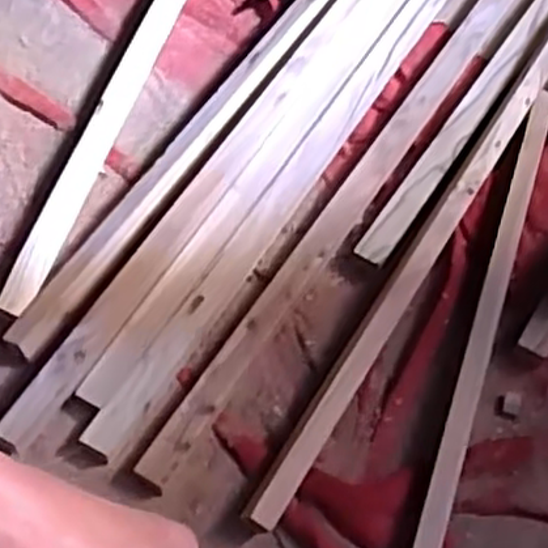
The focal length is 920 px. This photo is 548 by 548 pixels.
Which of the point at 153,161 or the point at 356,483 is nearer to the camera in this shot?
the point at 356,483

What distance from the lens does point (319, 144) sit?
1.693 metres

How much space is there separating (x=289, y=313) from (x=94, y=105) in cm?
59.2

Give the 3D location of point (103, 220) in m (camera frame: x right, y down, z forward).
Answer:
(-0.288, -0.090, 1.582)

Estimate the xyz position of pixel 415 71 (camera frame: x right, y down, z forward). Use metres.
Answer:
(0.279, -0.399, 1.828)

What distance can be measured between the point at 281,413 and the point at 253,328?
156 mm

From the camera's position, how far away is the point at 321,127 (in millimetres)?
1700

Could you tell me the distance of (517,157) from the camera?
164.6 cm

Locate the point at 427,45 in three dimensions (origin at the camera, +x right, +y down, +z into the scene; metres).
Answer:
(0.309, -0.459, 1.868)

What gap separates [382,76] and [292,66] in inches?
7.35

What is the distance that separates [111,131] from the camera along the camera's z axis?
5.682ft

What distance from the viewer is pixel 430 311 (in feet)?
4.889

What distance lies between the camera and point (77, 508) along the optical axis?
340 mm

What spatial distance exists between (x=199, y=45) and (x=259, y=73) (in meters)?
0.234

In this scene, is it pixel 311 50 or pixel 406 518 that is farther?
pixel 311 50

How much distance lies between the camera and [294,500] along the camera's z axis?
4.247ft

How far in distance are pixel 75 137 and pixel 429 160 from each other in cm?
64.4

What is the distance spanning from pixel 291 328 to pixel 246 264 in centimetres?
13.7

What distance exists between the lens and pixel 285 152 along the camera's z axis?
1.663 m

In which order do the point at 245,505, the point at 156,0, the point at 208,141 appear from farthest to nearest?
1. the point at 156,0
2. the point at 208,141
3. the point at 245,505

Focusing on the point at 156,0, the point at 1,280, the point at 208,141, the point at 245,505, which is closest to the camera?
the point at 245,505

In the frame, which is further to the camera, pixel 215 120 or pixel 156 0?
pixel 156 0

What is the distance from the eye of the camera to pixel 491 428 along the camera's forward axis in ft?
4.537
